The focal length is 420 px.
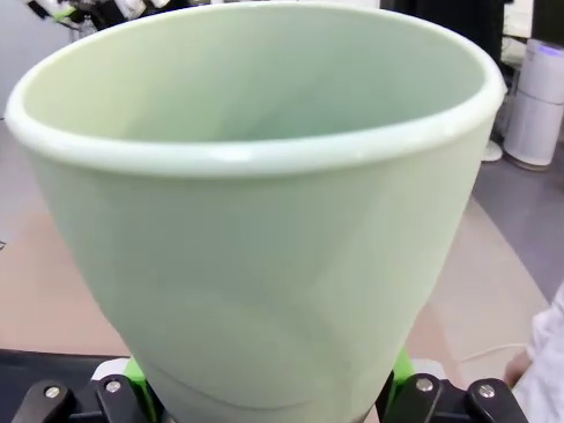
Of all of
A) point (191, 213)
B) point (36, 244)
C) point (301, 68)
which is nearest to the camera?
point (191, 213)

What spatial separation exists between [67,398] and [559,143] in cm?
374.2

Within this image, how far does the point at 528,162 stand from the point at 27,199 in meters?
3.32

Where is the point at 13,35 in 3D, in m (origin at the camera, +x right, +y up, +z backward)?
(-2.500, 1.656, -3.106)

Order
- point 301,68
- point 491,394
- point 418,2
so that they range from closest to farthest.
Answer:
point 491,394 < point 301,68 < point 418,2

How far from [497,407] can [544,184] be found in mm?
2851

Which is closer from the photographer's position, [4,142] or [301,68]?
[301,68]

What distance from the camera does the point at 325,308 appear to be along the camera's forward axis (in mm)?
58

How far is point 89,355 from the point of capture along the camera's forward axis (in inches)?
15.29

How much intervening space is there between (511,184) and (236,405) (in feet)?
8.97

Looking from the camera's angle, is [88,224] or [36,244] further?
[36,244]

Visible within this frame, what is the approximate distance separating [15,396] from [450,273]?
1.74 m

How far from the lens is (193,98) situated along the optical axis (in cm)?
10.6

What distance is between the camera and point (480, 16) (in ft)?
4.95

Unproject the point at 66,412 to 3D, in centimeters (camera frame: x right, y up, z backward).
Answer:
(-5.2, -4.9, -8.4)

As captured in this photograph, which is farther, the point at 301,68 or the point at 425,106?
the point at 301,68

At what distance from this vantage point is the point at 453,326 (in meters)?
1.51

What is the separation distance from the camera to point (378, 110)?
101 mm

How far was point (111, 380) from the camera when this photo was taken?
9.8 centimetres

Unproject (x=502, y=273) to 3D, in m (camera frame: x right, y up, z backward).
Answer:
(1.015, -0.285, -1.736)

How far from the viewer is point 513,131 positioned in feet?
8.37

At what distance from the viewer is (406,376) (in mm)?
103

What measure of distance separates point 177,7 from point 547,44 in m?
2.89
